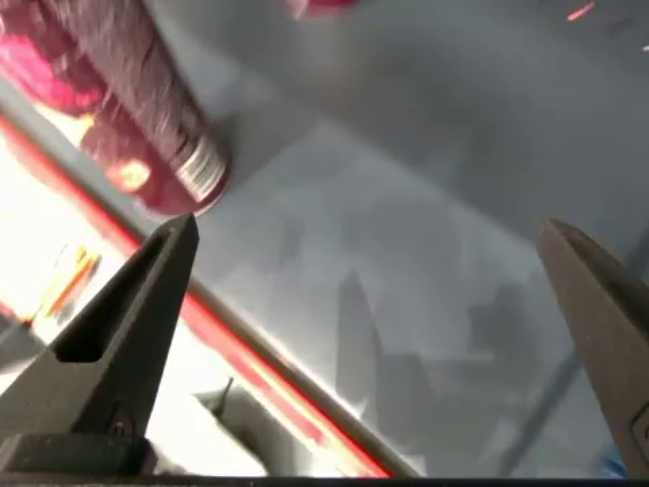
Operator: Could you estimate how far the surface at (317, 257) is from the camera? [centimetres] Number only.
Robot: 26.8
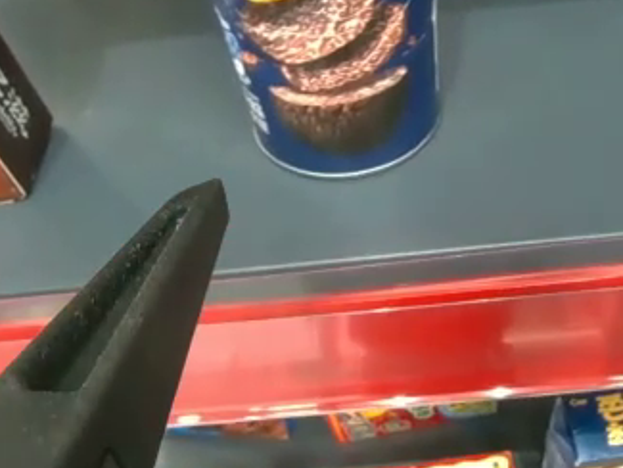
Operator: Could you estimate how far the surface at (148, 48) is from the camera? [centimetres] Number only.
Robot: 28.6
